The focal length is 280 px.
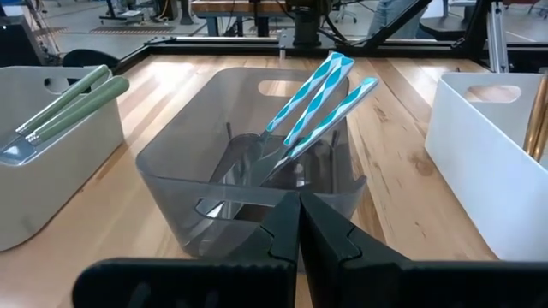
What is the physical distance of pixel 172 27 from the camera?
4.40 m

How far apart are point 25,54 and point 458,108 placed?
3588mm

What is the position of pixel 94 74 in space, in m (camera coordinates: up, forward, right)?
(0.088, 0.293, -0.193)

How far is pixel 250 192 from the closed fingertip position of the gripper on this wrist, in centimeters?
5.1

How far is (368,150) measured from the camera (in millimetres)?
320

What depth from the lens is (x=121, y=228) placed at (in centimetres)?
22.9

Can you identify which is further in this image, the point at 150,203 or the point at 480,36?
the point at 480,36

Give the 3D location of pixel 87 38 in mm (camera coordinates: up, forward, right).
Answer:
(1619, 3752, -2571)

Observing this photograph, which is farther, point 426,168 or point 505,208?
point 426,168

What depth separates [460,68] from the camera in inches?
21.79

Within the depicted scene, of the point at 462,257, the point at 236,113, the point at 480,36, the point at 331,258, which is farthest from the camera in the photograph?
the point at 480,36

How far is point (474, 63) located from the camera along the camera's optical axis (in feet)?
1.89

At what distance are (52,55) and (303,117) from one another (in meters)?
3.91

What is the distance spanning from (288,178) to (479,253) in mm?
167

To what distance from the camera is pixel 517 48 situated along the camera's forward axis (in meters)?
0.58

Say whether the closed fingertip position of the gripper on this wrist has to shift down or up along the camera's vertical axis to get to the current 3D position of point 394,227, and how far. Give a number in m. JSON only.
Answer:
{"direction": "down", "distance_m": 0.040}

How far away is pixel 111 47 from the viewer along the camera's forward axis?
333.0 cm

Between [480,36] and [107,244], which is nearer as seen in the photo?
[107,244]

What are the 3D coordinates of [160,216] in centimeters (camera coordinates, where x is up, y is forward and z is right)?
(-5.2, 24.0, -10.0)

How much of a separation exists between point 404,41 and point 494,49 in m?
0.18

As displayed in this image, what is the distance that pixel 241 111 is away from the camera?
330mm

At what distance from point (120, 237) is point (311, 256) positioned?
0.20 metres

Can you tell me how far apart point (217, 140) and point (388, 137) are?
0.21 meters

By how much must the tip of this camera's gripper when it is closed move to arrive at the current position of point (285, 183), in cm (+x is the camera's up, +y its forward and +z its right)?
(-0.8, 16.4, -0.1)

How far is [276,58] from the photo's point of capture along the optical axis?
1.999 feet

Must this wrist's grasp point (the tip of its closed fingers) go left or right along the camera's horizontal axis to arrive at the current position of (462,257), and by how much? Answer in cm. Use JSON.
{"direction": "right", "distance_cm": 12.9}

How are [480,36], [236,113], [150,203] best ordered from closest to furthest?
1. [150,203]
2. [236,113]
3. [480,36]
